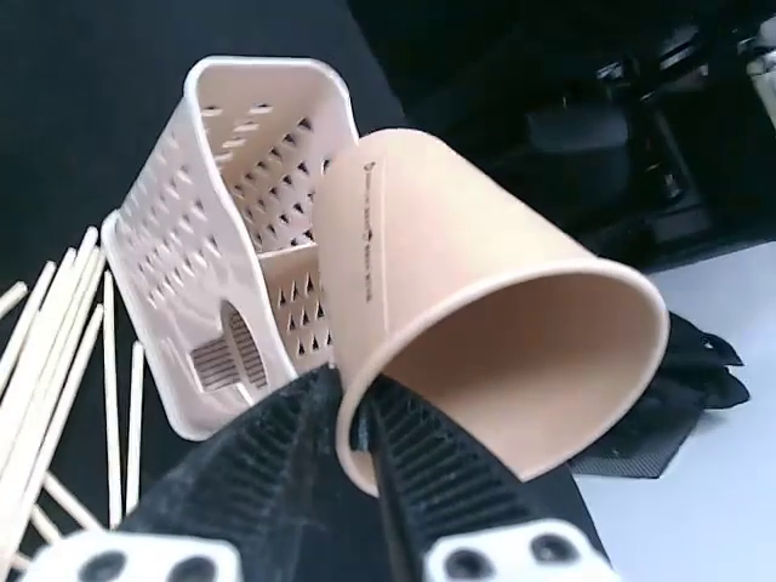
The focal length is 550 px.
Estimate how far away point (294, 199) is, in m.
0.30
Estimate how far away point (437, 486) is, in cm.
9.3
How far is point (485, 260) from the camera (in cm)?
11.2
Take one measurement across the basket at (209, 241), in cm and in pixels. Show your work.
True span ≈ 19.2 cm
Edge pixels: (198, 438), (244, 58)
Span in the image = √((244 − 198)² + (438 − 58)²) = 383 px
